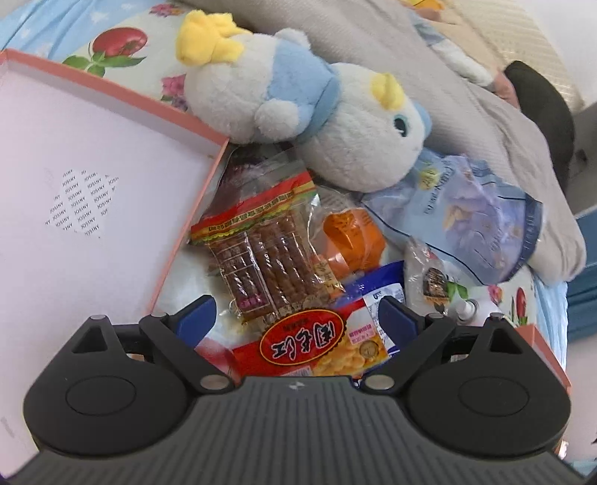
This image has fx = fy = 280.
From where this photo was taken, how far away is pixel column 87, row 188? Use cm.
16.3

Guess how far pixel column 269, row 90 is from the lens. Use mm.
176

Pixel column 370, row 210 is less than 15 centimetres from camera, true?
no

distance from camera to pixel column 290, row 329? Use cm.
17.4

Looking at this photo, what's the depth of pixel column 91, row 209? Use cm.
16.1

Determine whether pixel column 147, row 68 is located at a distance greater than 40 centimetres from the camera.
no

